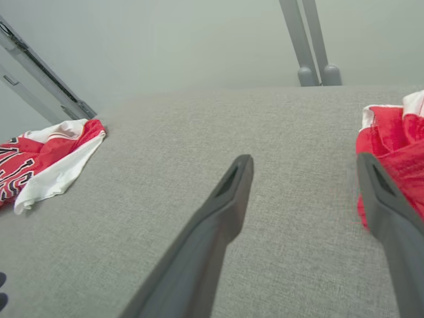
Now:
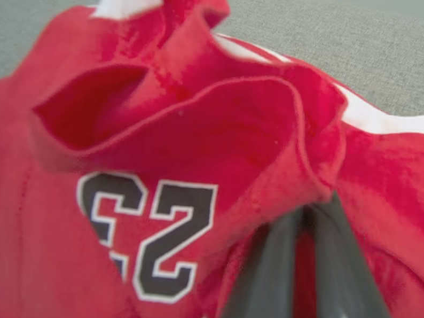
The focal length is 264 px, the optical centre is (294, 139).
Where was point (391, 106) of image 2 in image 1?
out of view
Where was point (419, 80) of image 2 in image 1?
out of view
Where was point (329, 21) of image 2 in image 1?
out of view
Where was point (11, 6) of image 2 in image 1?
[213, 133]
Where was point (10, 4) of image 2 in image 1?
[211, 131]
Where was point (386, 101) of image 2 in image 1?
out of view
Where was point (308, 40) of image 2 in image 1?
out of view
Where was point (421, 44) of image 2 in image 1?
out of view
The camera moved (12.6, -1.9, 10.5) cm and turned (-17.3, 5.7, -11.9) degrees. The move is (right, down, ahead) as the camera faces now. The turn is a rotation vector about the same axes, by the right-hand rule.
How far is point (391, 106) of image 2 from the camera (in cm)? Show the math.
In image 1: out of view, so can't triangulate
Depth by eye ≈ 14.7 cm
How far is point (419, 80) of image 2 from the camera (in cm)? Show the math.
In image 1: out of view, so can't triangulate
Depth by eye ≈ 15.8 cm
